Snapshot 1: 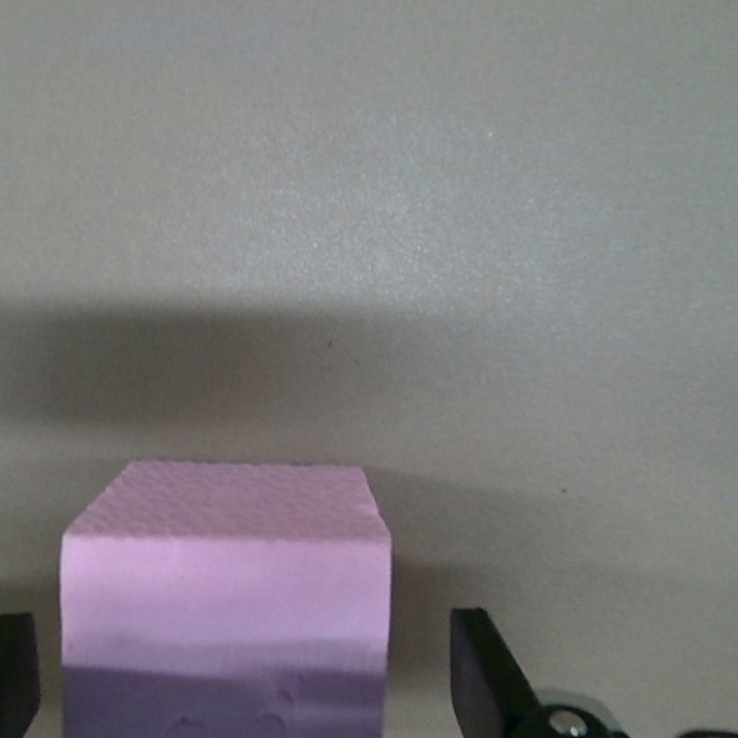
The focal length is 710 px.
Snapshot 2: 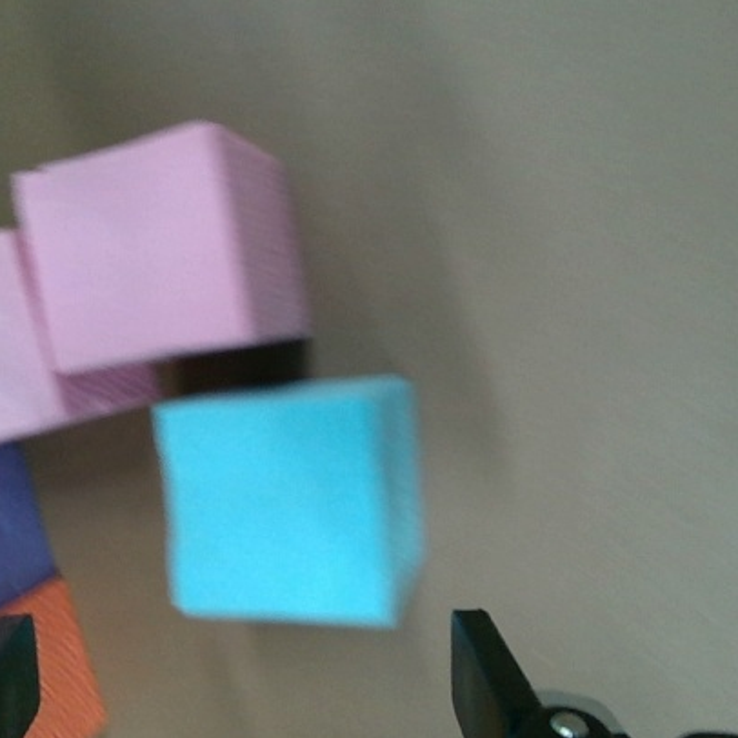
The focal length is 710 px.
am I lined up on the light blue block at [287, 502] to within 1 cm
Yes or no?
no
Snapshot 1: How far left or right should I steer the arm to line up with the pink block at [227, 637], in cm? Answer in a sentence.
The lateral shift required before the jaws line up with the pink block at [227, 637] is 0.1 cm to the left.
